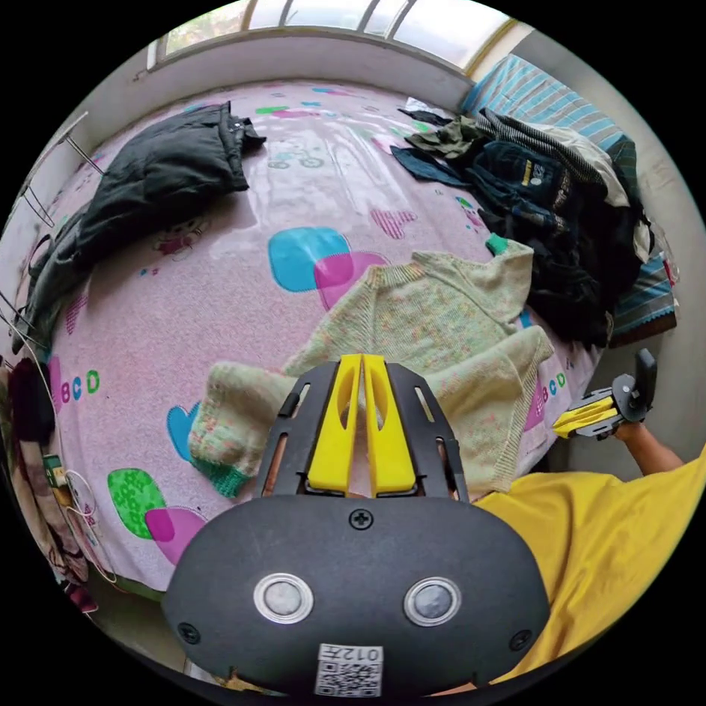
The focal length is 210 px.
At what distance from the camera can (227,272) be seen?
27.0 cm

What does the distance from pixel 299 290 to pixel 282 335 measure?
0.226 ft

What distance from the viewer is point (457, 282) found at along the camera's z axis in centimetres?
34.5

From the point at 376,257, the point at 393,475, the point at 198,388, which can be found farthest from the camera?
the point at 376,257

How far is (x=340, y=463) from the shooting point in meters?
0.067

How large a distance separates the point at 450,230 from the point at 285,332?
0.415m

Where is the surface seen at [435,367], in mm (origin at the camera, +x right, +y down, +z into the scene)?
(124, 21, 303)

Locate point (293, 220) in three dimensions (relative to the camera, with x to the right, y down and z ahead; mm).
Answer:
(-103, -227, 315)

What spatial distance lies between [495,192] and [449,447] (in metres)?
0.747

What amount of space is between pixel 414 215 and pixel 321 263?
0.809 ft

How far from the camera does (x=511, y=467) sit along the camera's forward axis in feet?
0.939

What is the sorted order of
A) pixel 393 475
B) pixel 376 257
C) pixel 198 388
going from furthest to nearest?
pixel 376 257 → pixel 198 388 → pixel 393 475

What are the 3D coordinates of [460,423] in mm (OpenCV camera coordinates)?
(168, 108, 291)

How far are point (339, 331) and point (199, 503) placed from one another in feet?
0.998

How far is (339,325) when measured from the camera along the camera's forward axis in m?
0.273

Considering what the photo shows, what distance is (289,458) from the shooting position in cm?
6.6

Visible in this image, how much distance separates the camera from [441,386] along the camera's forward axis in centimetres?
26.5

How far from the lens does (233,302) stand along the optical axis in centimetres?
26.3

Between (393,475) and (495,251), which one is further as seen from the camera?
(495,251)

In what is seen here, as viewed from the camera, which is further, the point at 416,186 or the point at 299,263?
the point at 416,186

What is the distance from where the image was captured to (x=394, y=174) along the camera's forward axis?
16.36 inches

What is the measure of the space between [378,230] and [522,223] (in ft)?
1.490

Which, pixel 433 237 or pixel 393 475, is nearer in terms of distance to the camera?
pixel 393 475
